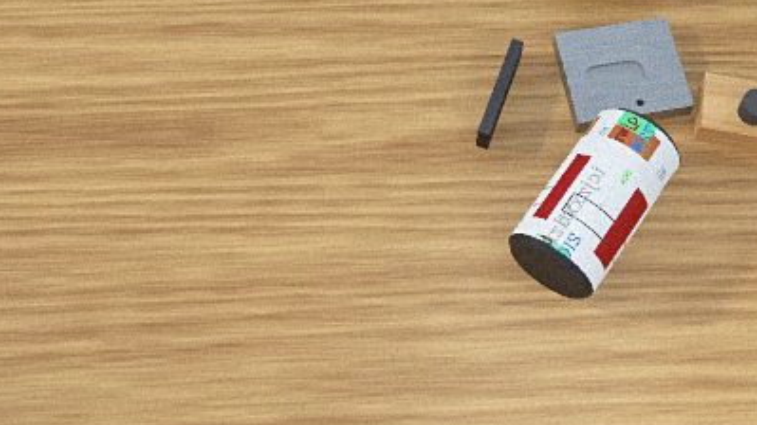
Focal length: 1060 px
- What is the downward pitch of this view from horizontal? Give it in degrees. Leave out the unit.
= 68
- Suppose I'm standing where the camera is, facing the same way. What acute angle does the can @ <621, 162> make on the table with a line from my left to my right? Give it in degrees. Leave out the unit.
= 53
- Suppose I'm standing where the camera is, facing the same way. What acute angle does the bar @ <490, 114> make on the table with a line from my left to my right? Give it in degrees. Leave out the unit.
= 69
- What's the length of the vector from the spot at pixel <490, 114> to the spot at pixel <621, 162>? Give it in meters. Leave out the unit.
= 0.11
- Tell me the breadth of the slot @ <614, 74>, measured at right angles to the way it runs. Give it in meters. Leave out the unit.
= 0.02
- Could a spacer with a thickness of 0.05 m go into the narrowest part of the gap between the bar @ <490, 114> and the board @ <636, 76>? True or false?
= false
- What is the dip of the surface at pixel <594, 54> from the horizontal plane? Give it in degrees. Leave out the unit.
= 1
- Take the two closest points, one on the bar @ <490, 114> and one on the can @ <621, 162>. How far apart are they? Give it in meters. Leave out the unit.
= 0.06
